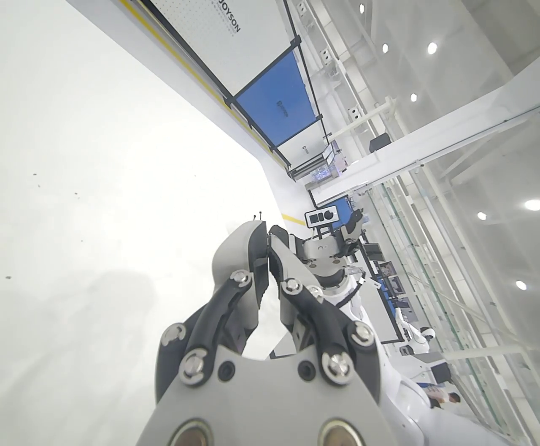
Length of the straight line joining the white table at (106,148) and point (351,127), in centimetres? About 484.7 centimetres.
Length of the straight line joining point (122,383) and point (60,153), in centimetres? About 22.8 centimetres.
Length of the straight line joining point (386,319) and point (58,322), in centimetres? About 117.3 centimetres.
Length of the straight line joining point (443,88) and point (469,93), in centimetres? About 47.9 centimetres.
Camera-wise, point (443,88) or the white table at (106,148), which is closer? The white table at (106,148).
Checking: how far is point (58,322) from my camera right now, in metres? About 0.143 metres.
